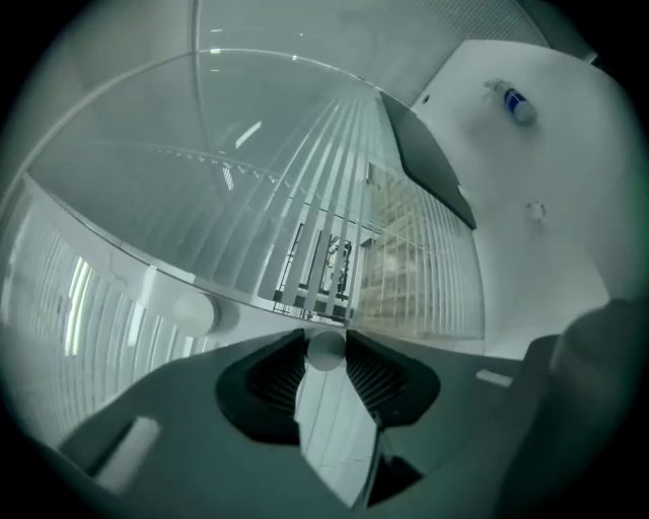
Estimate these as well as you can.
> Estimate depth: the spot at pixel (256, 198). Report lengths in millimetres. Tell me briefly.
It's roughly 162mm from the lens.
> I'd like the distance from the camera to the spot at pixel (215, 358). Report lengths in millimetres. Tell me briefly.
Maybe 48mm.
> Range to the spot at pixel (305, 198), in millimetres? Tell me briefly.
Depth: 184mm.
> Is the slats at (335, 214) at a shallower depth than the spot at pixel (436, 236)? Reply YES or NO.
YES.
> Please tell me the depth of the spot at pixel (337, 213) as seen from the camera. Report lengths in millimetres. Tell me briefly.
Estimated at 192mm.
